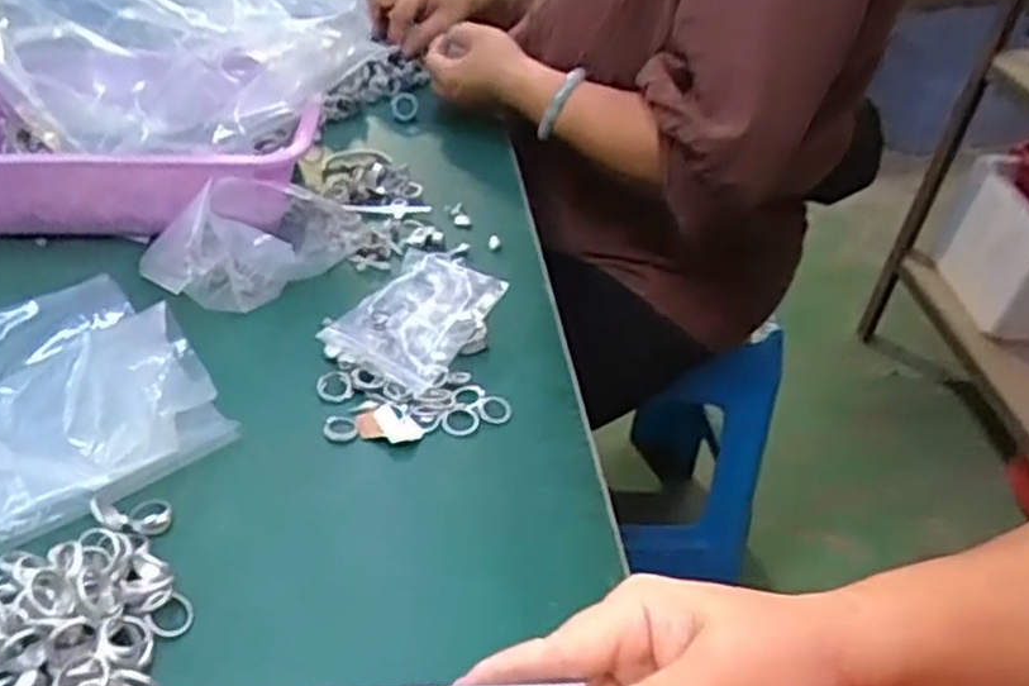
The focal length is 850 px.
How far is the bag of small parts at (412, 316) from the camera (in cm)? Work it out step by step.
Edges: (317, 338), (507, 284)
True span ≈ 13.7 cm
Apparent span = √((507 - 317)² + (338 - 284)²) = 198 px
Depth = focal length · true span / apparent span = 850 · 13.7 / 198 = 58.8 cm
